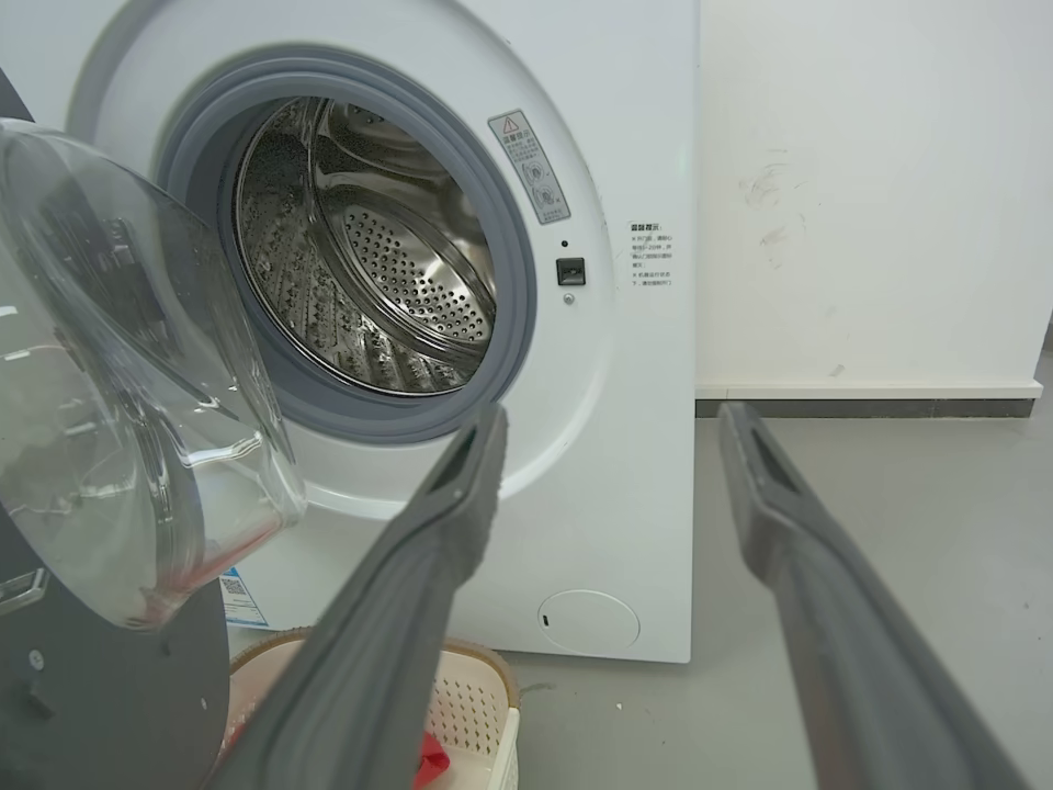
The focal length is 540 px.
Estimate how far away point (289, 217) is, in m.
0.778
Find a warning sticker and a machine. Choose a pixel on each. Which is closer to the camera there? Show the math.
Warning sticker: at (511, 127), depth ≈ 38.9 cm
Machine: at (404, 157), depth ≈ 78.2 cm
Comparison: 38.9 < 78.2
Closer: warning sticker
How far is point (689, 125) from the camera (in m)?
0.358
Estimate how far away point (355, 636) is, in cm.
6.5
